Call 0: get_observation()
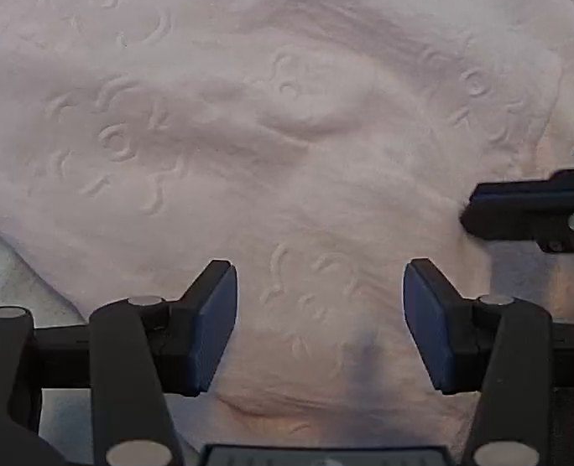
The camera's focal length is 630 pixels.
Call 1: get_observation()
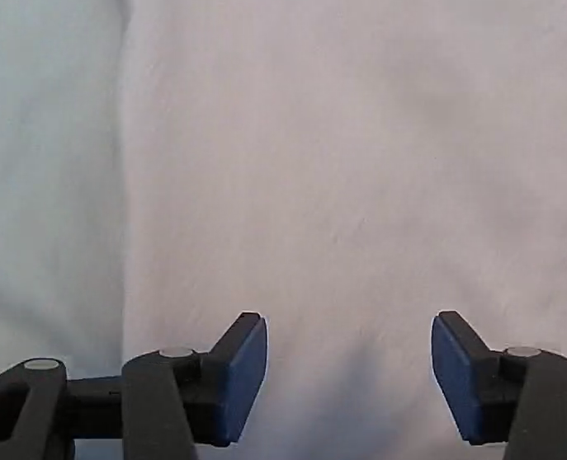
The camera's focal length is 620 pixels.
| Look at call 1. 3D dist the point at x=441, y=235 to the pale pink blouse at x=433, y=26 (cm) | 8.4 |
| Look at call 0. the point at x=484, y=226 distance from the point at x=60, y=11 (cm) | 16.4 |
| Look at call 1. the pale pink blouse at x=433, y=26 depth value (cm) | 23.3 |
